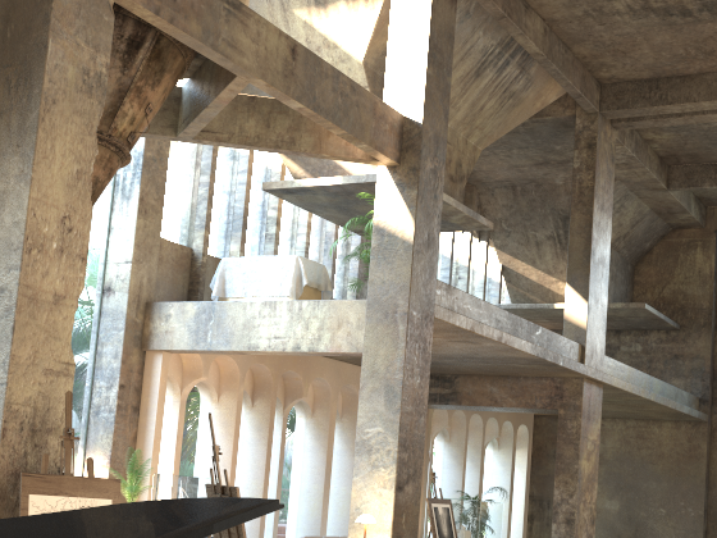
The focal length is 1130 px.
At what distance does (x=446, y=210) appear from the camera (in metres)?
18.5

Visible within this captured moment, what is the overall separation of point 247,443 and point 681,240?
14993 mm

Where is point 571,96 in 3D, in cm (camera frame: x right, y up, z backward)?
(383, 308, -2050)

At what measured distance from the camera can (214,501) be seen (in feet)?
4.70

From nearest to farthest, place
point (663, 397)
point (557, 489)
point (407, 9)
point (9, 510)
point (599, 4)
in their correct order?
point (9, 510), point (407, 9), point (599, 4), point (557, 489), point (663, 397)

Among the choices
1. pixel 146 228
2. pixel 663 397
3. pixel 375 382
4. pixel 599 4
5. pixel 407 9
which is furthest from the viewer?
pixel 663 397

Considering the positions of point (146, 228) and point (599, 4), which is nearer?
point (146, 228)

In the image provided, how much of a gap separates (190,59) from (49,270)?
4.97m

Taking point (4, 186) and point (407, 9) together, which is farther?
point (407, 9)

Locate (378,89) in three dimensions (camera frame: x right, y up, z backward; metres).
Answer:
(0.30, 2.72, -17.33)

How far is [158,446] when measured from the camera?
1626 cm

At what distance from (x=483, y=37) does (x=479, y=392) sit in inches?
262

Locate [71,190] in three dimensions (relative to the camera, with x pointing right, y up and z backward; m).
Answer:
(-2.07, 0.56, -8.14)

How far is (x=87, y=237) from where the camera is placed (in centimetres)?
827

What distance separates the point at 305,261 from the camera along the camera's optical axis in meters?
16.4

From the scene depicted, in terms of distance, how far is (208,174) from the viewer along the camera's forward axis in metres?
17.9

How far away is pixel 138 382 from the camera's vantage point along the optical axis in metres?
16.4

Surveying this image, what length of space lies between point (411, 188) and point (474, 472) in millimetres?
13469

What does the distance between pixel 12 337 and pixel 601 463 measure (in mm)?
23529

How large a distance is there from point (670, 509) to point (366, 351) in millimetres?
16537

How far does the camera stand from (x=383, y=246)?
14.3m

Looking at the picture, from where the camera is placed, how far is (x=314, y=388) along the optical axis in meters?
20.7

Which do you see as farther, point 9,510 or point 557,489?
point 557,489
